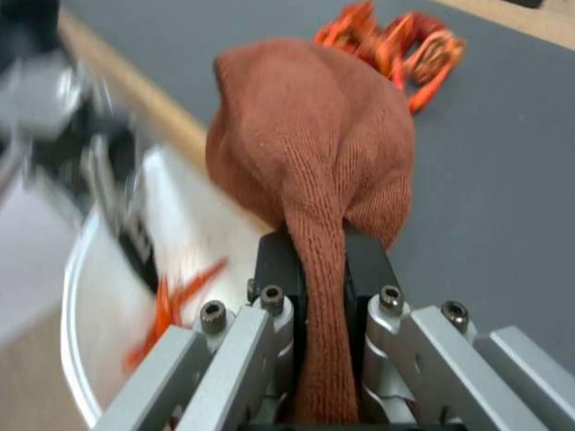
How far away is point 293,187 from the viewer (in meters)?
0.108

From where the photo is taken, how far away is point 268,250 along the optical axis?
0.358 ft

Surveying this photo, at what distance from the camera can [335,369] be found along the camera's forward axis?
90mm

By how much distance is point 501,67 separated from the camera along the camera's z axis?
0.310 m

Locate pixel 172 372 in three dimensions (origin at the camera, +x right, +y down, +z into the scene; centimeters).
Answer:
(-2.6, 2.7, 6.7)

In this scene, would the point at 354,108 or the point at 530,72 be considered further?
the point at 530,72

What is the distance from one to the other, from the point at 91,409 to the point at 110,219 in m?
0.109

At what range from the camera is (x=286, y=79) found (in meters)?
0.128

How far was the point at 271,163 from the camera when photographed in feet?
0.371

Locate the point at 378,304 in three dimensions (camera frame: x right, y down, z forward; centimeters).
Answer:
(2.7, 1.9, 8.7)

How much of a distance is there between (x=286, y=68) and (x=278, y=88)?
0.012 meters

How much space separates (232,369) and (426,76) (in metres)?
0.232

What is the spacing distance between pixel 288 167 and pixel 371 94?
0.207ft

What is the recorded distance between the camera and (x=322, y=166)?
0.110m

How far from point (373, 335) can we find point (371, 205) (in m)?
0.057

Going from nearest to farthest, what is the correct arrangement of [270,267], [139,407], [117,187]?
[139,407]
[270,267]
[117,187]

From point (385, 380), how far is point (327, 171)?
0.185 ft

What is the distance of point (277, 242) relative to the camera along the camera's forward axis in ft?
0.369

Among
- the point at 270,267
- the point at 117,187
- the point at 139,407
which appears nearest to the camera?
the point at 139,407

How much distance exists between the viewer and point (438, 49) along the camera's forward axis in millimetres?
229

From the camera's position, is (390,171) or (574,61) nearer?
(390,171)

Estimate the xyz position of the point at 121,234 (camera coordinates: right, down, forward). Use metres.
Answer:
(-0.142, 0.012, 0.255)

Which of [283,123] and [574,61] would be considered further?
[574,61]
